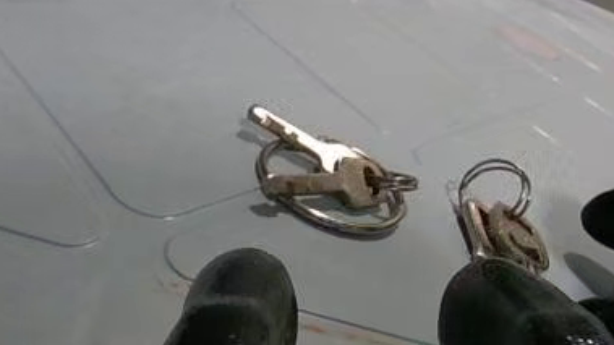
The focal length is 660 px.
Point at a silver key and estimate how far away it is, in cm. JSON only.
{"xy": [328, 154], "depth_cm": 19.7}
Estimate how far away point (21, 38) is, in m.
0.191
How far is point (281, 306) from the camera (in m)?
0.092
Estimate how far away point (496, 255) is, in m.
0.188
